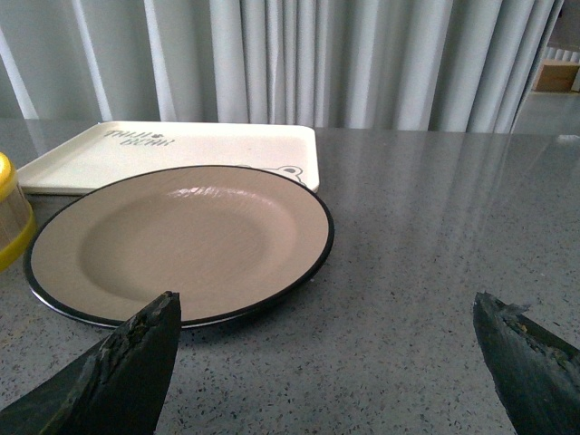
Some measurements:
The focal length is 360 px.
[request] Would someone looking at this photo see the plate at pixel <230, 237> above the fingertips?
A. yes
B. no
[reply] A
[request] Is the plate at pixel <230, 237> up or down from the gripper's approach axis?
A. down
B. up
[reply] A
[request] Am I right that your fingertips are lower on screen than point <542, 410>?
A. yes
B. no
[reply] B
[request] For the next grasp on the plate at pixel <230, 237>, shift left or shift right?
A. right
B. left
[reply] B
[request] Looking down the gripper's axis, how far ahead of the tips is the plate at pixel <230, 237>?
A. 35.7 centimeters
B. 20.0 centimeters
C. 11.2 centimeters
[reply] B
